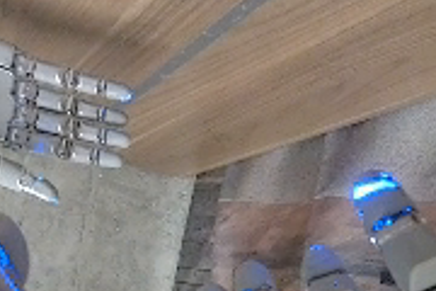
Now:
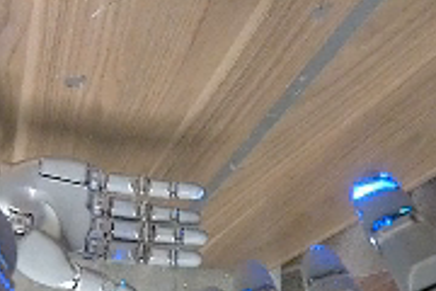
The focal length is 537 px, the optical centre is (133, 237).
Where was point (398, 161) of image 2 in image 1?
[320, 104]
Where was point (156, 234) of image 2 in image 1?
[80, 130]
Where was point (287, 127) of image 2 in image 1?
[221, 49]
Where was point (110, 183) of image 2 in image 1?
[37, 71]
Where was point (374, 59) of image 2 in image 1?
[316, 5]
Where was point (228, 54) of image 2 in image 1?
out of view
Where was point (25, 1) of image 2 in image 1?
out of view
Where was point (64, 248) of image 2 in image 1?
out of view
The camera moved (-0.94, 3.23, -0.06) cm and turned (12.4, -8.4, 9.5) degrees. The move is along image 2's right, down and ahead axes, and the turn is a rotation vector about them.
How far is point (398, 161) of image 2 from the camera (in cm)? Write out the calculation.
Match in image 1: (320, 104)
Lens distortion: small, but non-square pixels can throw off triangulation
Depth ≈ 65.9 cm
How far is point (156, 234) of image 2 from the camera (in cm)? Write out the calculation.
Match in image 1: (80, 130)
Lens distortion: small, but non-square pixels can throw off triangulation
Depth ≈ 58.1 cm
